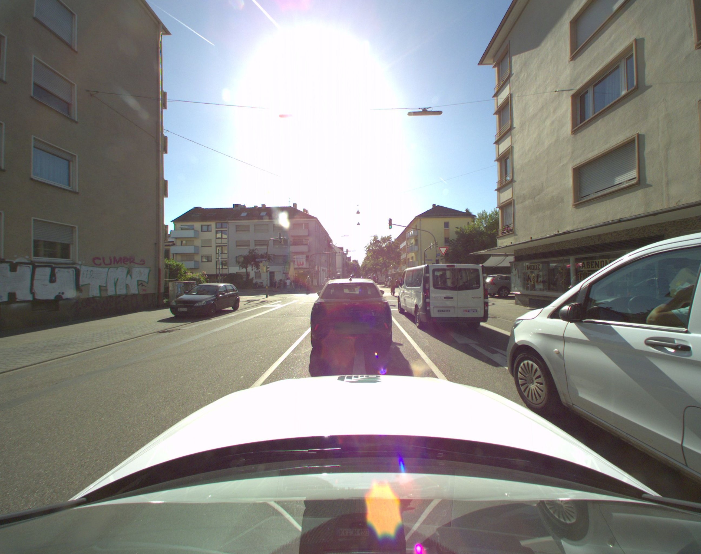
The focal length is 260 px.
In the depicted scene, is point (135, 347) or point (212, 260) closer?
point (135, 347)

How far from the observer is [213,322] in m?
9.95

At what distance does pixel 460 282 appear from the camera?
8.06 metres

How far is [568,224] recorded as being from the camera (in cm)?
1026

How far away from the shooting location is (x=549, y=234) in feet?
31.5

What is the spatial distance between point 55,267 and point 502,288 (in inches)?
901

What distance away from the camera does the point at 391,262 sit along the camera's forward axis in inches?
2301

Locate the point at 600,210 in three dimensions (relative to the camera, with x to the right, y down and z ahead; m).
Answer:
(8.29, -2.17, 8.87)

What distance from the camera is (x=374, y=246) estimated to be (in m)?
55.3

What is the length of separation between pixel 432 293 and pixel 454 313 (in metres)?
0.80

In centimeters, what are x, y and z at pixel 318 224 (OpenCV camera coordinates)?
(-711, -960, 5002)

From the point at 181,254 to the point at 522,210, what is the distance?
52916 mm

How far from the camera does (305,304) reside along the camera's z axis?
625 inches

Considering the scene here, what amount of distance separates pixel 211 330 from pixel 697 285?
9.60m

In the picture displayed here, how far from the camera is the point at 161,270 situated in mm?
14528

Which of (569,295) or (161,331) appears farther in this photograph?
(161,331)

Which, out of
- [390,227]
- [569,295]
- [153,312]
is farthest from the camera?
[390,227]

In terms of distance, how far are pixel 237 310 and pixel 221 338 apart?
24.4ft

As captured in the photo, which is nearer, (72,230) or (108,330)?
(108,330)

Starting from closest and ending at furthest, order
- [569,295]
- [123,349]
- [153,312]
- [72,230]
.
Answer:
[569,295] < [123,349] < [72,230] < [153,312]

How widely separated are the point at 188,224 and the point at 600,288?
56545 mm

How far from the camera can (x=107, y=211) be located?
11.5m

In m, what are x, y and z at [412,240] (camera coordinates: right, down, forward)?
(11.43, -6.94, 52.58)
